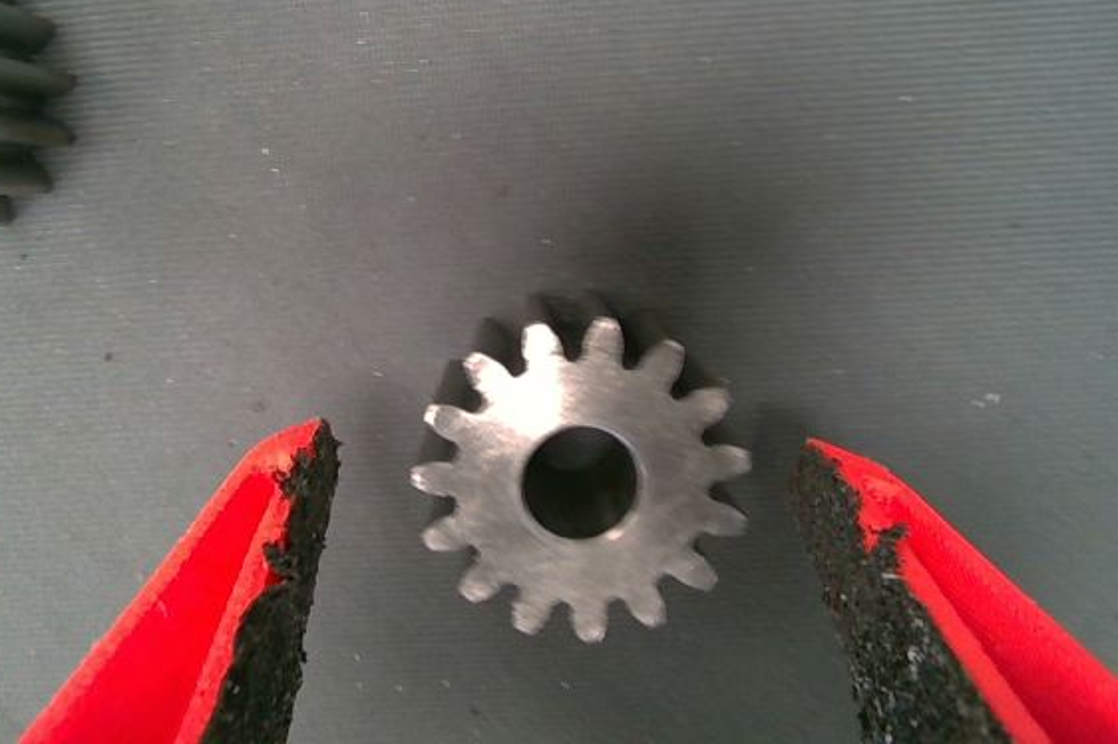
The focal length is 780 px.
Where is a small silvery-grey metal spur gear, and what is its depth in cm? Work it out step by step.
Location: (546, 526)
Opposite edges: (543, 323), (612, 599)
Size in the image = sqrt((612 - 543)**2 + (599 - 323)**2) = 284 px
Actual size ~ 3.6 cm
Depth = focal length * actual size / size in the image = 780 * 3.6 / 284 = 9.9 cm
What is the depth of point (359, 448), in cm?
11.9
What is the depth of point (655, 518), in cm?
9.5
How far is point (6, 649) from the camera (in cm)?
12.4
